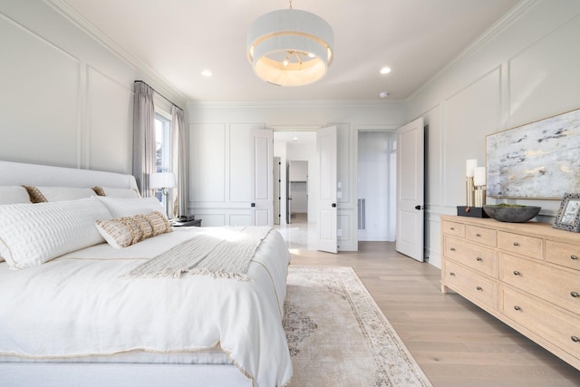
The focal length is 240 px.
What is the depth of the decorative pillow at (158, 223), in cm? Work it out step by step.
Edges: (153, 211), (163, 233)
Physical span ≈ 22.7 cm
Span in the image = √((163 - 153)² + (233 - 211)²) = 24 px
Distance = focal length × physical span / span in the image = 240 × 22.7 / 24 = 227.0 cm
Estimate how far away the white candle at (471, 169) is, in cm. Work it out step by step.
Edges: (471, 159), (471, 177)
Physical span ≈ 20.6 cm
Span in the image = 177 - 159 = 18 px
Distance = focal length × physical span / span in the image = 240 × 20.6 / 18 = 274.7 cm
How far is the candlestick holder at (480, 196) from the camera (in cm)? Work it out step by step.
Edges: (480, 186), (479, 207)
Physical span ≈ 22.9 cm
Span in the image = √((480 - 479)² + (207 - 186)²) = 21 px
Distance = focal length × physical span / span in the image = 240 × 22.9 / 21 = 261.7 cm
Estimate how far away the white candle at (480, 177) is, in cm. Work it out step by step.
Edges: (479, 166), (479, 186)
Physical span ≈ 21.1 cm
Span in the image = 186 - 166 = 20 px
Distance = focal length × physical span / span in the image = 240 × 21.1 / 20 = 253.2 cm
